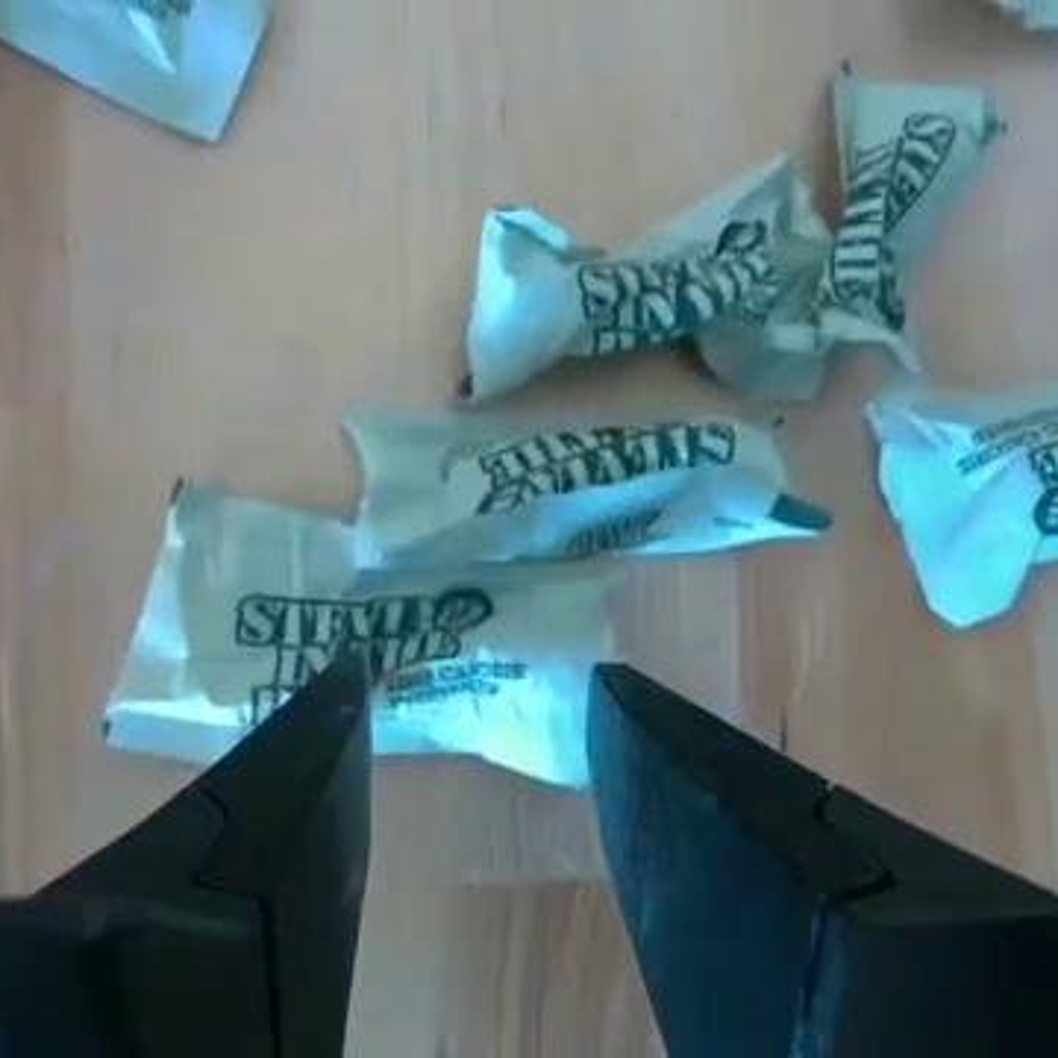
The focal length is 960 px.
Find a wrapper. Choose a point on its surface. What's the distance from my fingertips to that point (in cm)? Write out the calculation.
Where the fingertips would meet: pixel (484, 704), depth ≈ 11.0 cm
Wrapper: pixel (574, 304), depth ≈ 11.4 cm
Ahead = object depth - fingertip depth = 11.4 - 11.0 = 0.4 cm
Right of the fingertips ≈ 1.1 cm
Down from the fingertips ≈ -4.7 cm
Straight-line distance = √(ahead² + right² + down²) = √(0.4² + 1.1² + (-4.7)²) = 4.8 cm
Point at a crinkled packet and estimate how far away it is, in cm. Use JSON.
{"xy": [1030, 474], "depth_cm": 12.1}
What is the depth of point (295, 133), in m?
0.127
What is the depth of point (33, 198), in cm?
12.3
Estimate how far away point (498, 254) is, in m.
0.114
